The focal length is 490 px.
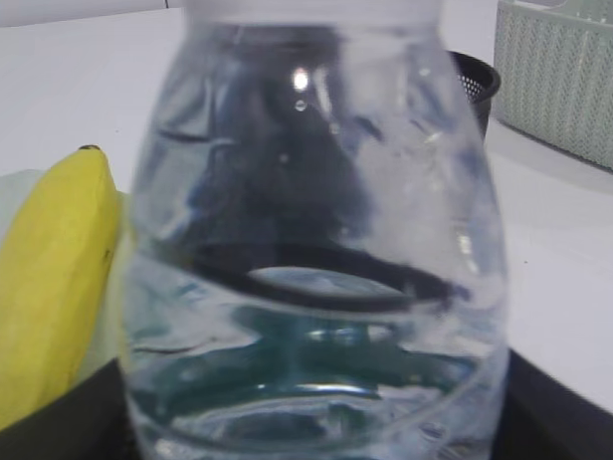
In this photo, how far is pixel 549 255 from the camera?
26.2 cm

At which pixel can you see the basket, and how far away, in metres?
(565,81), 0.330 metres

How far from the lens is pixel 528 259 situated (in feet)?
0.852

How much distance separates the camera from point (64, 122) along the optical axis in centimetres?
41.7

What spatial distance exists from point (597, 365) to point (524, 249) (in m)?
0.078

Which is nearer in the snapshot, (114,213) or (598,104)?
(114,213)

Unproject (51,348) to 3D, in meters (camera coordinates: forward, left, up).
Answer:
(0.163, 0.083, -0.039)

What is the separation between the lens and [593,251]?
0.870 ft

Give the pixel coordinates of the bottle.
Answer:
(315, 241)

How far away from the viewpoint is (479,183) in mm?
329

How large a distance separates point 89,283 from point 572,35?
0.318 metres

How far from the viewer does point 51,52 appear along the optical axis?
0.597 m

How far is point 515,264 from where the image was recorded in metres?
0.257

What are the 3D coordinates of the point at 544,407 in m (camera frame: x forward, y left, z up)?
(0.077, -0.037, -0.027)

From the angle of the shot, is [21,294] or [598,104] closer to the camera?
[21,294]

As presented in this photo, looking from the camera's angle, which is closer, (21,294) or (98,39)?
(21,294)

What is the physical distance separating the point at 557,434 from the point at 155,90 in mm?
481

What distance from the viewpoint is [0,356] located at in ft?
0.506

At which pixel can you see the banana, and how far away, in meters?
(47, 290), 0.166 meters

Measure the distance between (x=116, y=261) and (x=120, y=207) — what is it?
0.024 m
